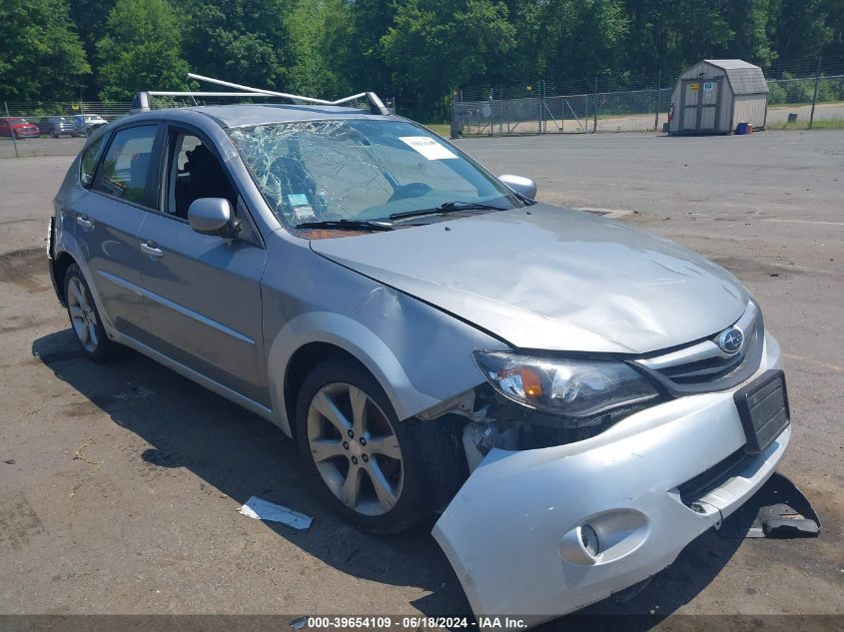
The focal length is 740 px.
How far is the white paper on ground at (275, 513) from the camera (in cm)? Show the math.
Endpoints: (243, 504), (309, 528)
Actual size ≈ 32.5 cm
Size in the image = √((309 - 243)² + (528 - 504)²) = 70 px
Depth = focal length × actual size / size in the image = 740 × 32.5 / 70 = 343.6 cm
